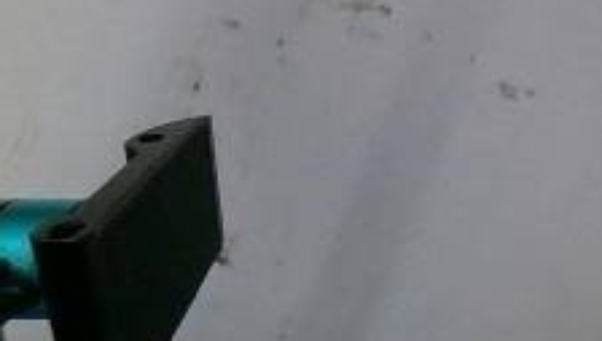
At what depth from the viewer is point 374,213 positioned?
0.252m

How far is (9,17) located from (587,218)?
10.62 inches

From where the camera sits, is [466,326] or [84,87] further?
[84,87]

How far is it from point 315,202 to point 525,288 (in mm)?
98

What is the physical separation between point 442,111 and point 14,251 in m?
0.198

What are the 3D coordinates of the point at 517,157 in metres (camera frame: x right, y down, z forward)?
(0.094, -0.006, 0.243)

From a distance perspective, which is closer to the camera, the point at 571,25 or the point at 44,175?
the point at 571,25

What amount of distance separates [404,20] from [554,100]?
0.247ft

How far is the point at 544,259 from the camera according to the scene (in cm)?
24.0

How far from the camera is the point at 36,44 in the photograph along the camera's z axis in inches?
10.87

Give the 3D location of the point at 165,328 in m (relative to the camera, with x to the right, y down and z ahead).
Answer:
(-0.018, 0.022, 0.087)

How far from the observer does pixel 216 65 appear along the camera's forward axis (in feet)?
0.864

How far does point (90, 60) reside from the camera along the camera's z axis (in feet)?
0.893

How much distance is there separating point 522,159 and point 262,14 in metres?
0.131

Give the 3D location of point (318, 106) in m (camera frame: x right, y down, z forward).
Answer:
(0.009, -0.028, 0.256)

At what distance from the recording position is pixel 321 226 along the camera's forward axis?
25.5cm

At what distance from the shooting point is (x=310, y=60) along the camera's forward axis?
10.12 inches

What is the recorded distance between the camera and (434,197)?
0.248 meters

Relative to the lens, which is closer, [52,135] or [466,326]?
[466,326]

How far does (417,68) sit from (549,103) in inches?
2.36

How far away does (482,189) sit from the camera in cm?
24.5
